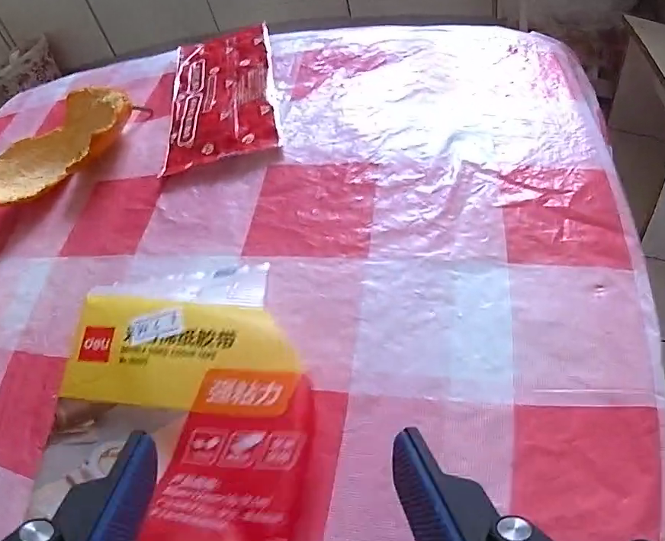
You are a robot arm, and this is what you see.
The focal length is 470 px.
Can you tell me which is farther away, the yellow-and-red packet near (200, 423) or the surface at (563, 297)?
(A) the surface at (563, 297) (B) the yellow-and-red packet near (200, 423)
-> A
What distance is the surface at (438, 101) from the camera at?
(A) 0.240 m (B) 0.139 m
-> A
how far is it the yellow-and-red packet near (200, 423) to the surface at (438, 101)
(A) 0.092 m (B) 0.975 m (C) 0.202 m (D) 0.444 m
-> C
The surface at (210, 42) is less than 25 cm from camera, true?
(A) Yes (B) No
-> B
